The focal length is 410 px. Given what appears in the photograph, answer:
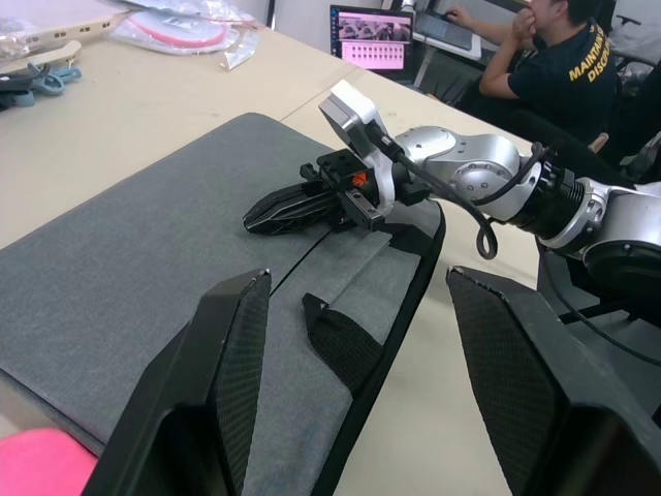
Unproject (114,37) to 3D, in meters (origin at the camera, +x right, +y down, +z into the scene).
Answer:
(-0.353, -0.338, 0.650)

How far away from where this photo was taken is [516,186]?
33.2 cm

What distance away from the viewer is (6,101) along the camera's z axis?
475mm

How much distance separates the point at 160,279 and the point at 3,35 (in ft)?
1.576

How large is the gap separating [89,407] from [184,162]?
254 millimetres

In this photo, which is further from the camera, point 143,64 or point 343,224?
point 143,64

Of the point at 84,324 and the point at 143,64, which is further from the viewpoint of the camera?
the point at 143,64

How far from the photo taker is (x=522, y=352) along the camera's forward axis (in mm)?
65

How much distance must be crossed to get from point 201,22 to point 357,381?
719 mm

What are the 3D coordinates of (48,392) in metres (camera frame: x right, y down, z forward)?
(-0.171, 0.088, 0.242)

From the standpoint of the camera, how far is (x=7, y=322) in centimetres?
26.2

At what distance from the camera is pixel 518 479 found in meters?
0.067

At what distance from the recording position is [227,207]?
1.246 feet

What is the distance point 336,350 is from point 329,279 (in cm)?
6.7

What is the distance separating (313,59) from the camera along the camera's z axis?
0.797m

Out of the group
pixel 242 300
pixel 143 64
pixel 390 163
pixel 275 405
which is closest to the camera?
pixel 242 300

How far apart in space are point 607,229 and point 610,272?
3.5cm

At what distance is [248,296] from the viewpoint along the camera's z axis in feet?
0.260

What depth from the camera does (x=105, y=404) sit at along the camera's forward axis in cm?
24.2

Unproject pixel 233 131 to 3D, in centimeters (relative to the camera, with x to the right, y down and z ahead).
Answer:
(-11.5, -13.5, 48.0)

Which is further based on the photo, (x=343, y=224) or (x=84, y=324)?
(x=343, y=224)

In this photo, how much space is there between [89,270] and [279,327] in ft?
0.485

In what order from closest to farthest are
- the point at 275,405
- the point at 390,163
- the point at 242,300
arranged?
the point at 242,300, the point at 275,405, the point at 390,163
